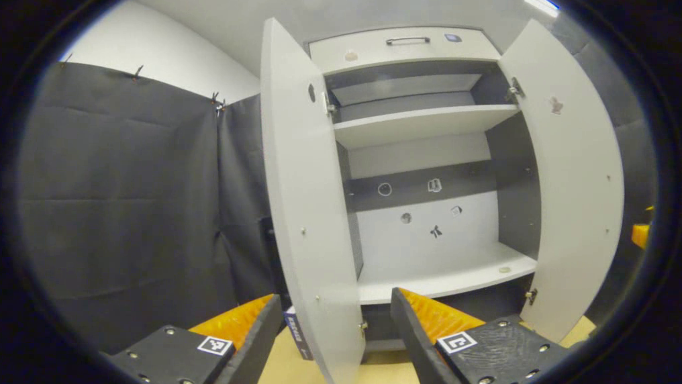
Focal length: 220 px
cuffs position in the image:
Cuffs not visible.
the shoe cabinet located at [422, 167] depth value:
0.57 m.
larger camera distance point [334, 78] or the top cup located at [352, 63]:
No top cup in this image.
